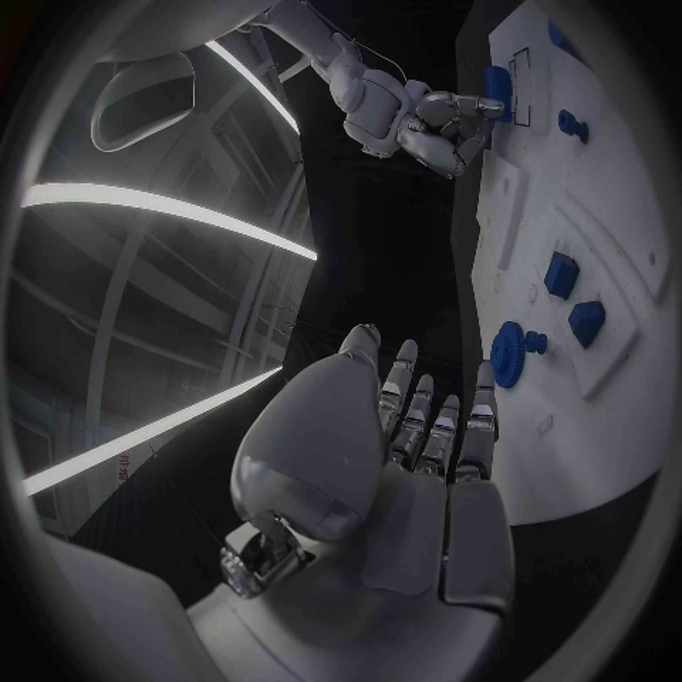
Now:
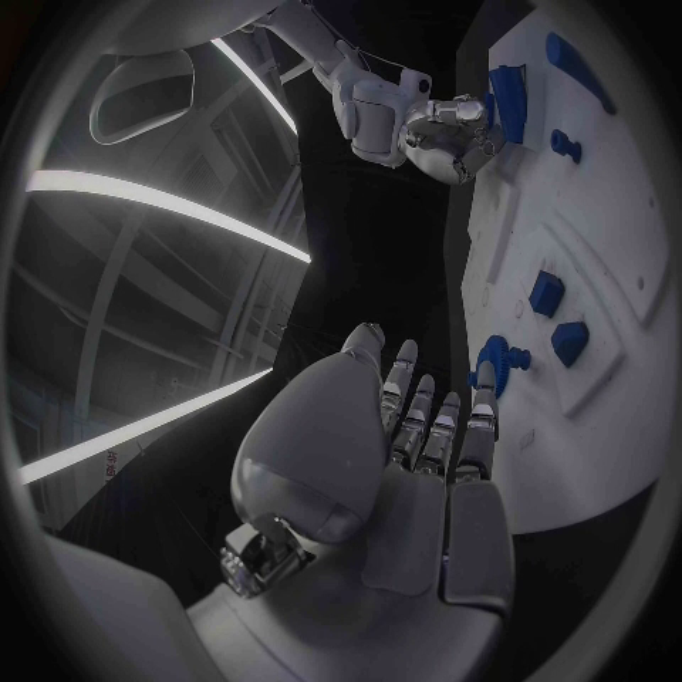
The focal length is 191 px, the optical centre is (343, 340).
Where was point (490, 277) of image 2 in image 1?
[502, 263]
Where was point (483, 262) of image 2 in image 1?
[494, 248]
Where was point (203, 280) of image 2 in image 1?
[211, 283]
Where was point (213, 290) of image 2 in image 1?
[221, 292]
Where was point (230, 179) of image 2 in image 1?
[234, 181]
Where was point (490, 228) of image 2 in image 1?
[500, 213]
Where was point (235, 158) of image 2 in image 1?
[237, 160]
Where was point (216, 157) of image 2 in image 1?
[218, 160]
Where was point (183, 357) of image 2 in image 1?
[193, 359]
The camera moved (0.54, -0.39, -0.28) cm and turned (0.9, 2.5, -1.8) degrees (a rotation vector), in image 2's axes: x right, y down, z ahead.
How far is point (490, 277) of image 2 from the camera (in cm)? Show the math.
In image 1: (502, 263)
Lens distortion: too large to triangulate
Depth ≈ 18.7 cm
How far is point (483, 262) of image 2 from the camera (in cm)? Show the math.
In image 1: (494, 248)
Lens distortion: too large to triangulate
Depth ≈ 20.0 cm
